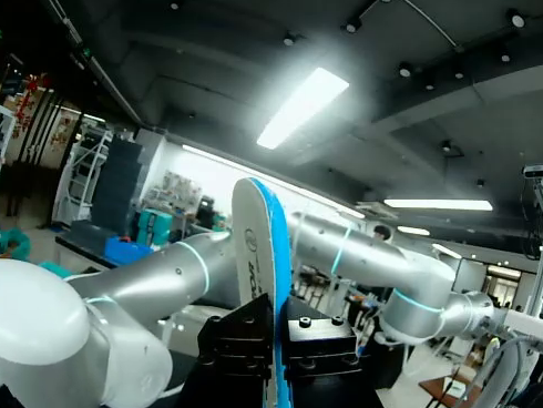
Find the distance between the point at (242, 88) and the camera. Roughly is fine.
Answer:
I'd estimate 292 centimetres.
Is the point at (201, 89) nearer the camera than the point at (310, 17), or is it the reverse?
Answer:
The point at (310, 17) is in front.
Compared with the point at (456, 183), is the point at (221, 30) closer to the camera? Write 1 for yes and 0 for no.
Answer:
1
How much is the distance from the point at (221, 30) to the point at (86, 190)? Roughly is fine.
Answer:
About 299 centimetres, straight-line.
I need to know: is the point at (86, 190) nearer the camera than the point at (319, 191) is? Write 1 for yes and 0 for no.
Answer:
1
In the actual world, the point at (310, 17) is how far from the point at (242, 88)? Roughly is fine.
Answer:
I get 155 centimetres.
